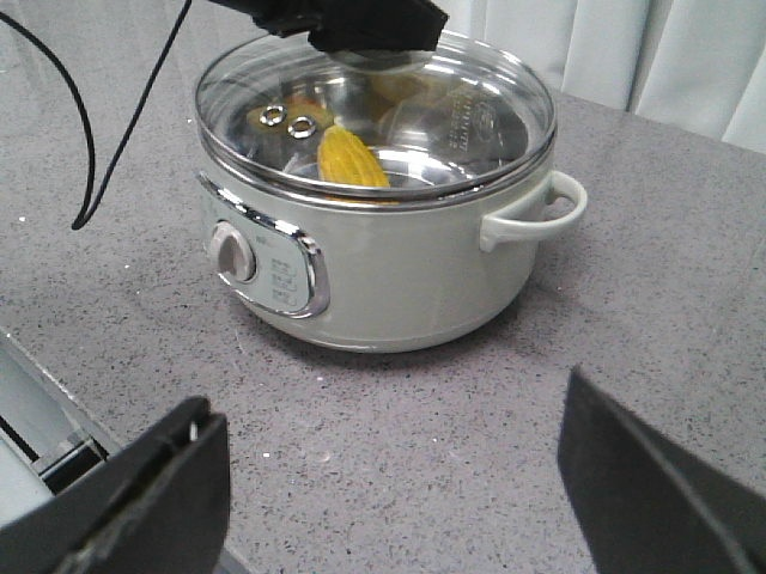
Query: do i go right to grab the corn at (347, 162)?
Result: no
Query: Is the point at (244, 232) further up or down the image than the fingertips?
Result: up
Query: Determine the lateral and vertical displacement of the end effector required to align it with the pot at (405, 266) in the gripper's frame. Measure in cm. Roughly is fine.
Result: 1cm right and 4cm down
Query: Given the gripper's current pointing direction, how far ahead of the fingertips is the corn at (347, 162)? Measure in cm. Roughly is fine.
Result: roughly 34cm
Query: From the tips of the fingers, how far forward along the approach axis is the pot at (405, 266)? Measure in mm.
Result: roughly 219mm
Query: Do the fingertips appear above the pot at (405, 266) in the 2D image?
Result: no
